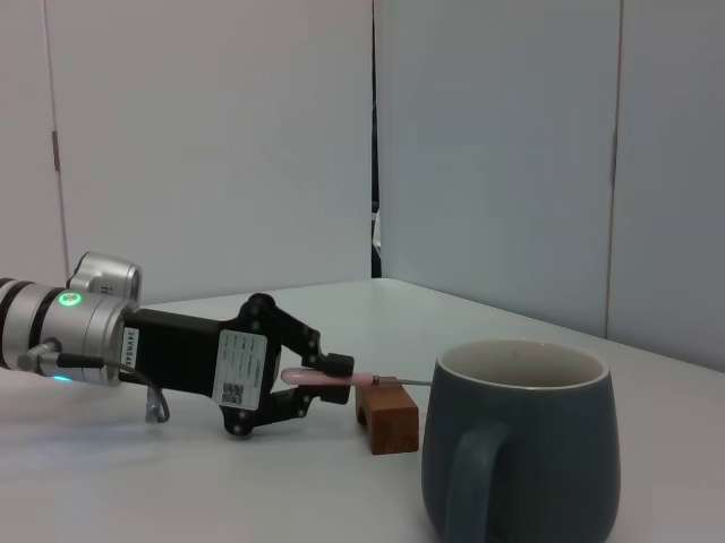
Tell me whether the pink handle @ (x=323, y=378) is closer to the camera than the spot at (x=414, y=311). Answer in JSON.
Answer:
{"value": true}
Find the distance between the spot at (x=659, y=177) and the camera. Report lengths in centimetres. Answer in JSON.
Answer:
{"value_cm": 61.1}
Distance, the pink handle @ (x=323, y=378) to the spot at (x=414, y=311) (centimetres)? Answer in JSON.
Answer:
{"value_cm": 38.5}
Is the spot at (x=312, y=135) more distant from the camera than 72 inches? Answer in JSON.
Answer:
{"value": false}
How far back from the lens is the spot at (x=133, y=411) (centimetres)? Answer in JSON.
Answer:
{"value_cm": 50.3}
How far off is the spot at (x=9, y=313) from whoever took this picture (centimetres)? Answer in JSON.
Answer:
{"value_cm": 41.3}
